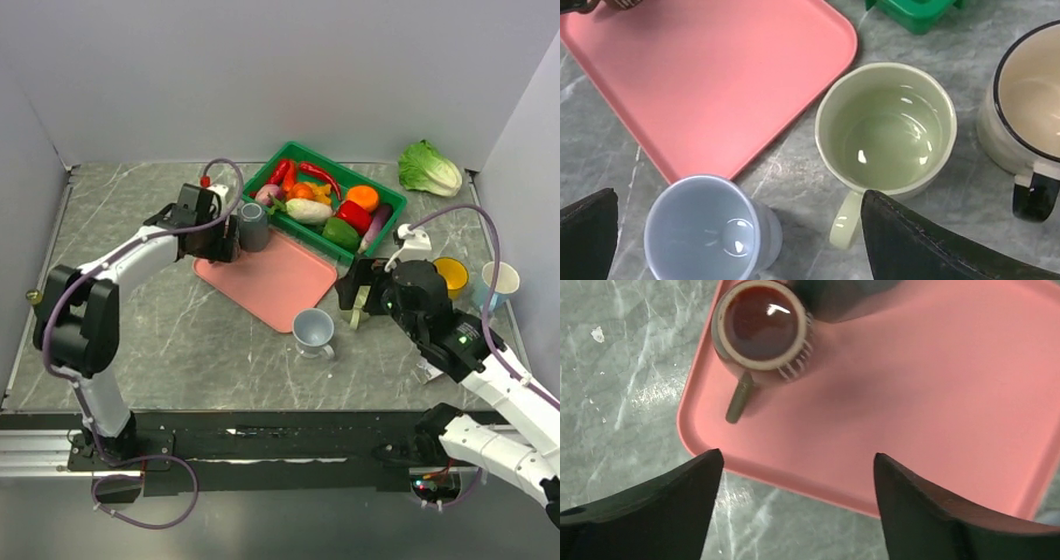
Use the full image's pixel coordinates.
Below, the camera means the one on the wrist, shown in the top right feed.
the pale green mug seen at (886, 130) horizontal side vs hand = Right.
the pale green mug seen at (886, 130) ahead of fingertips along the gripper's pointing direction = 6 inches.
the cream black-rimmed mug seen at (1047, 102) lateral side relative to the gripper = Right.
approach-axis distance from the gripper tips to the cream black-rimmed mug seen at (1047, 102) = 6 inches.
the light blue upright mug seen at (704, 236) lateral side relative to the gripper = Left.
